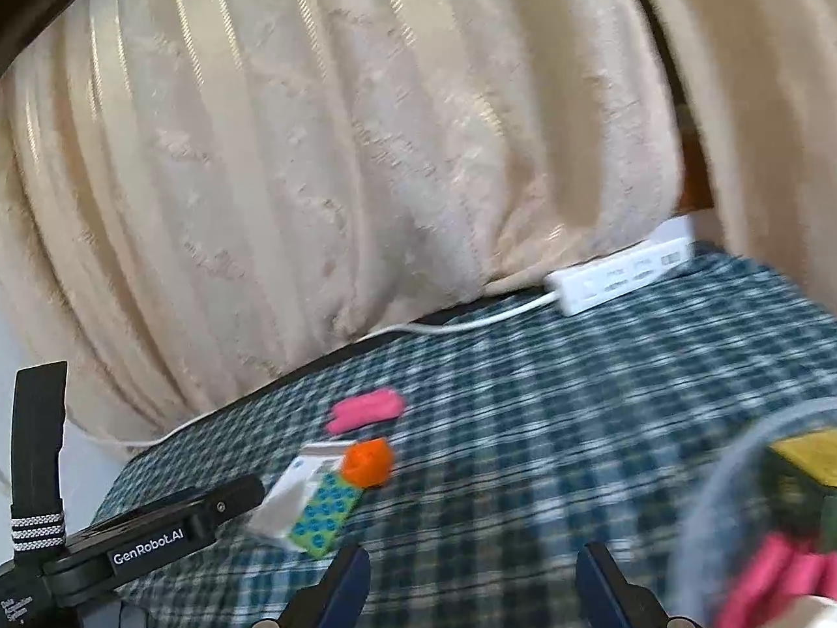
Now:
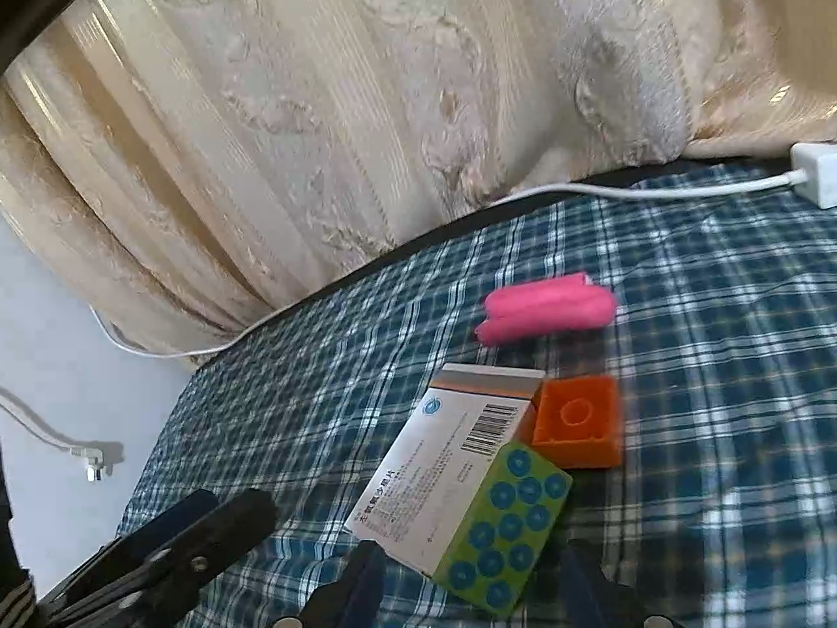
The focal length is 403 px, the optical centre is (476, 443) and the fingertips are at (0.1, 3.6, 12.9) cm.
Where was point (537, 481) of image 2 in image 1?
[340, 489]
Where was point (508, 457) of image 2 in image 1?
[326, 478]
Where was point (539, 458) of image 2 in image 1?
[342, 479]
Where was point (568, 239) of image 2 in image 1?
[395, 366]
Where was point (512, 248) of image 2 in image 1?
[361, 373]
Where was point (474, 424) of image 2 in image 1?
[316, 469]
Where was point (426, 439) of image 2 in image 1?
[293, 479]
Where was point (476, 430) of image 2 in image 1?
[317, 472]
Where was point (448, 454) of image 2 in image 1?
[302, 484]
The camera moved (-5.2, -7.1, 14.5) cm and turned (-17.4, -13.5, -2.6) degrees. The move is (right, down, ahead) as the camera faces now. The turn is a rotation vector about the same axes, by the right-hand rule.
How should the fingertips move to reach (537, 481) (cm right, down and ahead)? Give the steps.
Match in image 1: (340, 489)
Lens distortion: small
Without the rotation = (340, 489) rotated by (17.4, 13.5, 2.6) degrees = (440, 362)
Disparity in y = 362 - 481 = -119 px
Pixels from centre = 362 - 443 = -81 px
Depth = (focal length × move down - pixels from centre × move ahead) / disparity = (403 × (-7.1) - (-81) × 14.5) / (-119) = (-2861.3 - (-1174.5)) / (-119) = -1686.8 / (-119) = 14.2 cm
Right of the camera = (x - centre x) × depth / focal length = (537 - 476) × 14.2 / 403 = 2.1 cm
Down from the camera = (y - centre y) × depth / focal length = (481 - 443) × 14.2 / 403 = 1.3 cm
Offset = (right, down, depth) - fingertips = (2.1, 1.3, 14.2) - (0.1, 3.6, 12.9) = (2.0, -2.3, 1.3) cm
Would the fingertips close on that exact spot? no
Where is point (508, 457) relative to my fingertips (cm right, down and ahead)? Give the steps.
Match in image 1: (326, 478)
Lens distortion: small
Without the rotation = (326, 478) rotated by (17.4, 13.5, 2.6) degrees = (427, 351)
Disparity in y = 351 - 457 = -106 px
Pixels from centre = 351 - 443 = -92 px
Depth = (focal length × move down - pixels from centre × move ahead) / disparity = (403 × (-7.1) - (-92) × 14.5) / (-106) = (-2861.3 - (-1334)) / (-106) = -1527.3 / (-106) = 14.4 cm
Right of the camera = (x - centre x) × depth / focal length = (508 - 476) × 14.4 / 403 = 1.1 cm
Down from the camera = (y - centre y) × depth / focal length = (457 - 443) × 14.4 / 403 = 0.5 cm
Offset = (right, down, depth) - fingertips = (1.1, 0.5, 14.4) - (0.1, 3.6, 12.9) = (1.0, -3.1, 1.5) cm
Would the fingertips close on that exact spot? no
